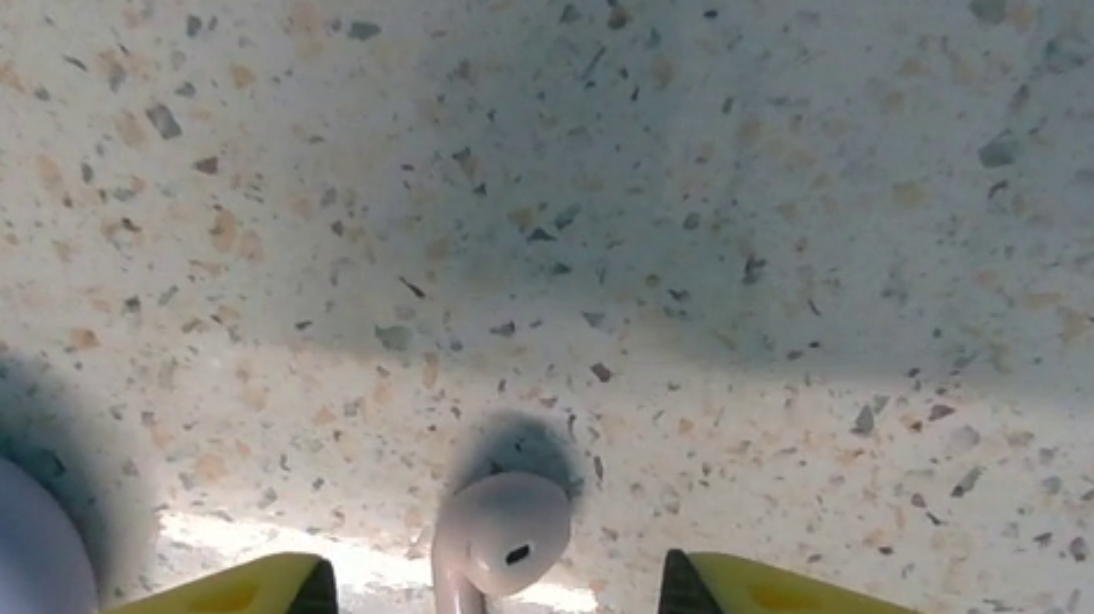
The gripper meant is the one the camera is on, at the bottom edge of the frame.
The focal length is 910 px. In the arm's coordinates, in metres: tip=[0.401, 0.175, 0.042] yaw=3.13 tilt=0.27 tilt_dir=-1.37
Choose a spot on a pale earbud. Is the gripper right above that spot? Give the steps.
Pale earbud: pixel (499, 529)
Where the gripper would land: (509, 483)
Gap right in the image ≈ -0.001 m
Gap up in the image ≈ -0.006 m
Image right, in the arm's axes = (cos(yaw), sin(yaw)) = (cos(3.13), sin(3.13)) = (-1.000, 0.012)
Image up, in the arm's axes = (-sin(yaw), cos(yaw)) = (-0.012, -1.000)
Move = gap right · image right + gap up · image up = -0.001 · (-1.000, 0.012) + (-0.006) · (-0.012, -1.000) = (0.001, 0.006) m
Goal = tip + move = (0.401, 0.175) + (0.001, 0.006) = (0.402, 0.181) m
Length of the move = √(0.001² + 0.006²) = 0.006 m
Lined up (within 0.02 m)? 0.006 < 0.02, so yes
